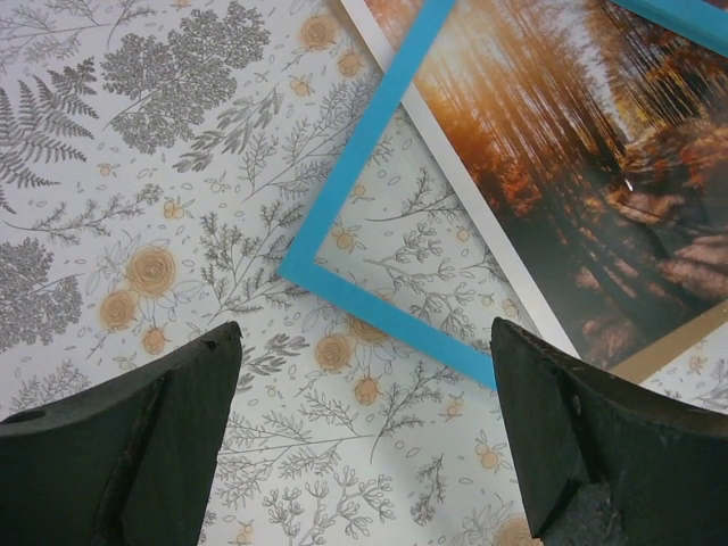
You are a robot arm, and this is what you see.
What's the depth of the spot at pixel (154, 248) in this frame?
Approximately 35.7 centimeters.

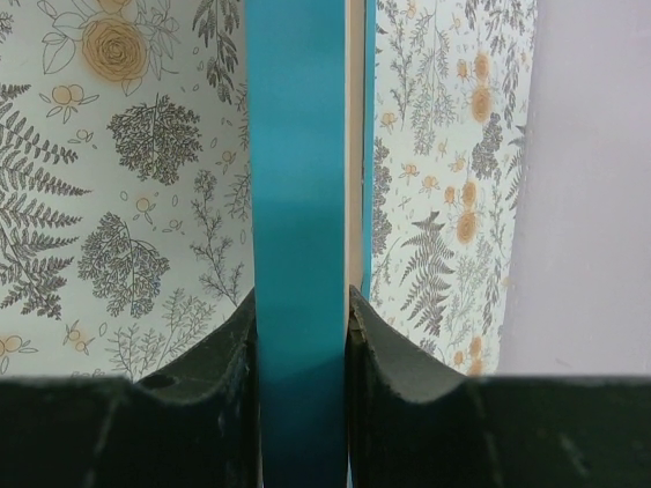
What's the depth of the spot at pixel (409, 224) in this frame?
Approximately 48.9 centimeters.

